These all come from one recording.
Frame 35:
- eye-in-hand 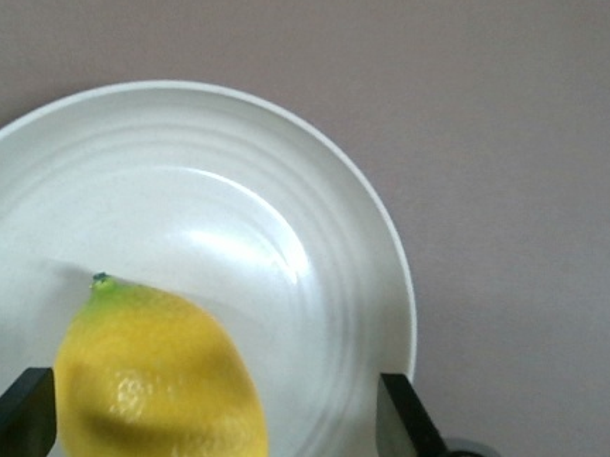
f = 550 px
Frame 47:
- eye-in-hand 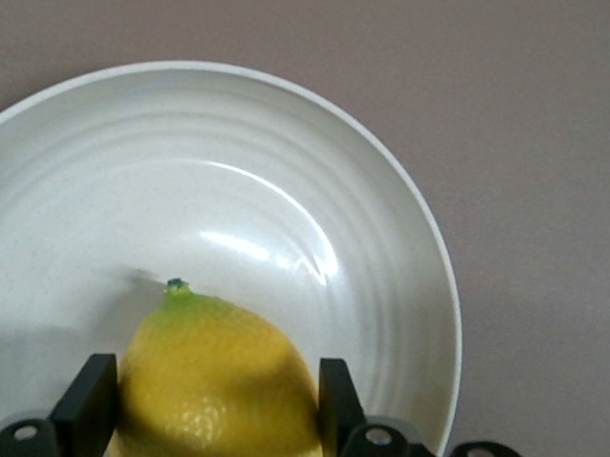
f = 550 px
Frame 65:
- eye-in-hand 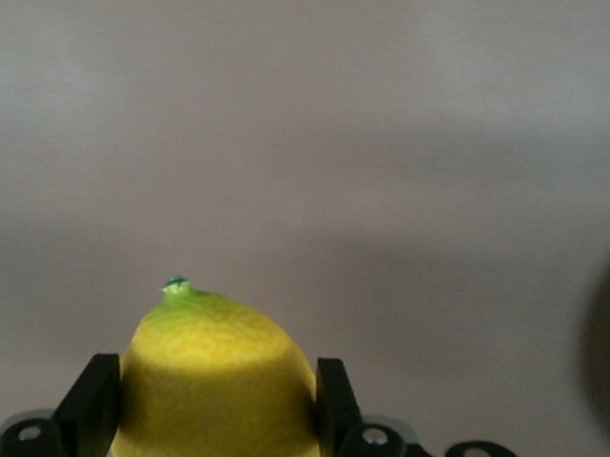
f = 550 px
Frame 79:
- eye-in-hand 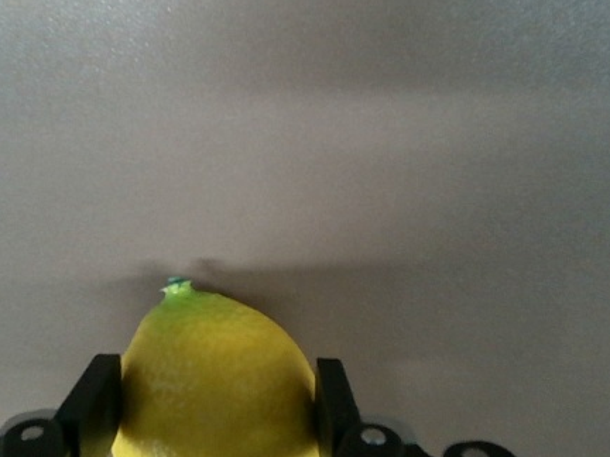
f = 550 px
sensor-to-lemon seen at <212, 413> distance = 135 mm
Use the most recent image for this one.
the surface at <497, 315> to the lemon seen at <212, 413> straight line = 103 mm
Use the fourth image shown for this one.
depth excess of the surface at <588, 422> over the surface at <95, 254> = 28 mm
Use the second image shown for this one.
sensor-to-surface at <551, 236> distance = 262 mm
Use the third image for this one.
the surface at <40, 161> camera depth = 306 mm
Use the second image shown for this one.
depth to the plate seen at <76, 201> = 167 mm
